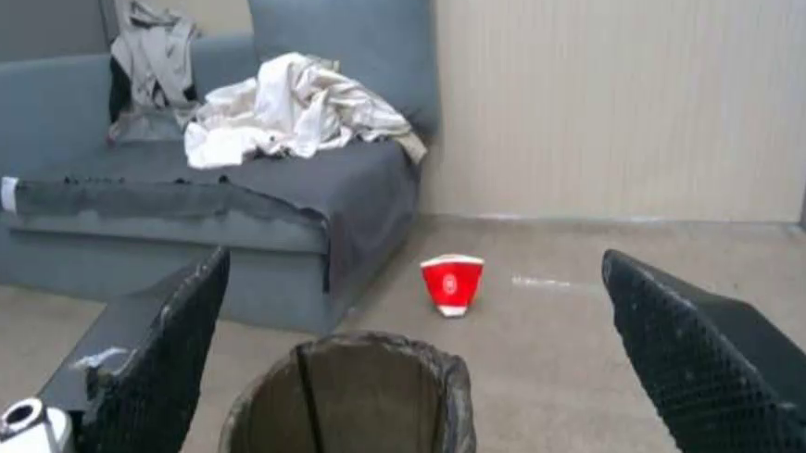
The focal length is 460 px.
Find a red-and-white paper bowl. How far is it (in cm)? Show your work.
Pixel: (453, 275)
Edges: (426, 285), (477, 285)
Apparent size = 477 - 426 = 51 px
True size ≈ 12.3 cm
Distance from the camera = focal length · true size / apparent size = 460 · 12.3 / 51 = 110.9 cm
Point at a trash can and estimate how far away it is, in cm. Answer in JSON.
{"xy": [347, 446], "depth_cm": 56.8}
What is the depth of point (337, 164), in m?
1.176
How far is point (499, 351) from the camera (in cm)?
97.9
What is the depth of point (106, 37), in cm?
197.9
